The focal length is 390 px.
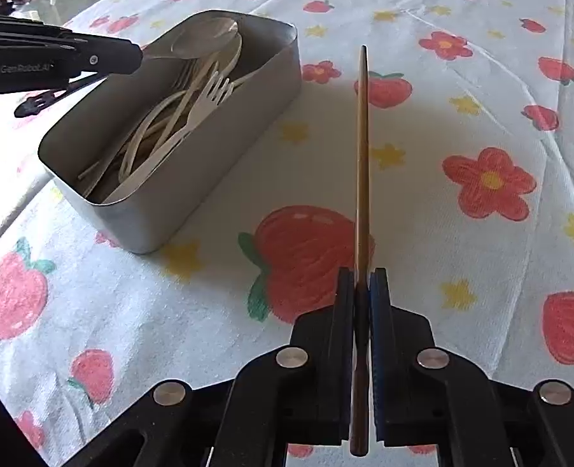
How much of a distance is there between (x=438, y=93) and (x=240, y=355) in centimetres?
25.6

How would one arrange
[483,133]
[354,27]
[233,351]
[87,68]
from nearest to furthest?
[87,68] → [233,351] → [483,133] → [354,27]

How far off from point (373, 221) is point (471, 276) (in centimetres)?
7.0

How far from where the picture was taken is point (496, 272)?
0.685ft

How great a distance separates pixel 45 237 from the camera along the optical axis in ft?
0.87

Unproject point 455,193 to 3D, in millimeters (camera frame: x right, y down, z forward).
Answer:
(111, -25, 243)

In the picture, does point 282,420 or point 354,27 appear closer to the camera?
point 282,420

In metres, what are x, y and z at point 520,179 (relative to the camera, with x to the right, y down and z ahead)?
(0.165, -0.035, 0.241)

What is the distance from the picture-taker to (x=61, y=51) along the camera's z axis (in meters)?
0.14

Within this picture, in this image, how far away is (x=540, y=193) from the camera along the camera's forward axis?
0.23 meters

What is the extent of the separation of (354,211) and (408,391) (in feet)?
0.59

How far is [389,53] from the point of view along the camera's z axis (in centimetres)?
33.7

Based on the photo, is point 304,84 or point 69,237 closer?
point 69,237

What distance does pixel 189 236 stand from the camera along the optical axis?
0.25 metres

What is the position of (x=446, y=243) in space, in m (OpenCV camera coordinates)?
(0.096, 0.007, 0.225)

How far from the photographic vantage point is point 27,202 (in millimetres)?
290

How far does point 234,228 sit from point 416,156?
5.37 inches

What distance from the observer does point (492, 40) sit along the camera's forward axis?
13.38 inches

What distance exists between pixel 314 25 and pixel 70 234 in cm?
31.7

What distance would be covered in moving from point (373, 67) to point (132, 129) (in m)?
0.22

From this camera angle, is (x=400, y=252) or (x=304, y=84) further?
(x=304, y=84)

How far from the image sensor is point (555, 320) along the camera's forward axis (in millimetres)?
185

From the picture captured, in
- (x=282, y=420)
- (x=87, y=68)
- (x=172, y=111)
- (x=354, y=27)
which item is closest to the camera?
(x=282, y=420)
